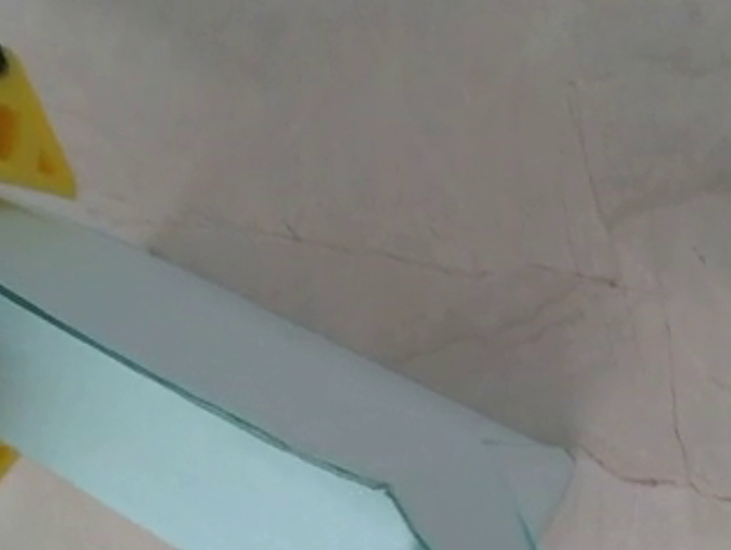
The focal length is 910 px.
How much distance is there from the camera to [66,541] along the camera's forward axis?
0.294m

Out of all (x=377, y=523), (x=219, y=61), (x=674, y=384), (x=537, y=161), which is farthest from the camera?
(x=219, y=61)

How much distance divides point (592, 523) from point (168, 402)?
0.130 meters

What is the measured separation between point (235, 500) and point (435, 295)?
0.119m

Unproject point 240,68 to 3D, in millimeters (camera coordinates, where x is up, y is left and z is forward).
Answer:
(65, 40, 301)

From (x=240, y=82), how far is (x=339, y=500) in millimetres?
183

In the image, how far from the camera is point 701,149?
0.244m

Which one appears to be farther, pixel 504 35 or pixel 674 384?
pixel 504 35

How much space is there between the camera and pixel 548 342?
24.9 cm

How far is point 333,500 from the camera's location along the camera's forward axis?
15.1cm

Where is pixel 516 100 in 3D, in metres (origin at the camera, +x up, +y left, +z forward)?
(0.049, -0.043, 0.265)

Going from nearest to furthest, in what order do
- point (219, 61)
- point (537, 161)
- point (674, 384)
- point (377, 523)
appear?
point (377, 523) → point (674, 384) → point (537, 161) → point (219, 61)

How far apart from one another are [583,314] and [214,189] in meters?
0.124

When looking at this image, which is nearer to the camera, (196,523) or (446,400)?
(196,523)

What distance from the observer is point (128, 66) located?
31.7cm

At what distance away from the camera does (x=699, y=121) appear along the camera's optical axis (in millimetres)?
246

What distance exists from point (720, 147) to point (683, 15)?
39 mm

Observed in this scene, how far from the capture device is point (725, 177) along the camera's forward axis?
240 mm

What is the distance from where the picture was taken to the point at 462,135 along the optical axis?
0.883 ft

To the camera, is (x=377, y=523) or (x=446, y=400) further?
(x=446, y=400)

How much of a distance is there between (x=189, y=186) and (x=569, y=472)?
15.0cm

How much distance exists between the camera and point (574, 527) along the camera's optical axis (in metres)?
0.237

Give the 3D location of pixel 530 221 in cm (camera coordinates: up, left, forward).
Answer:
(1.4, -4.6, 25.8)
